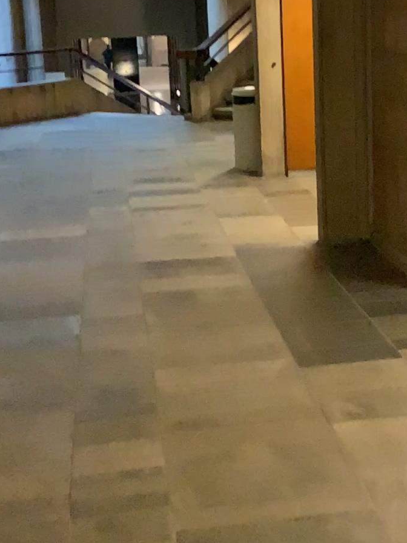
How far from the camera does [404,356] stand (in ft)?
13.3

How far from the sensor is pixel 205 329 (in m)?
4.49

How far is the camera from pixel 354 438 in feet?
11.0

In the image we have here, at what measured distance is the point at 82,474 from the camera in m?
3.22

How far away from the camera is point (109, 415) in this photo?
11.9 ft

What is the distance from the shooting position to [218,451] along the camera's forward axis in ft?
10.9

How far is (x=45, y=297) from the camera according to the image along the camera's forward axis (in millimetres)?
5022

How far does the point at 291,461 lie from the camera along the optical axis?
10.6 ft
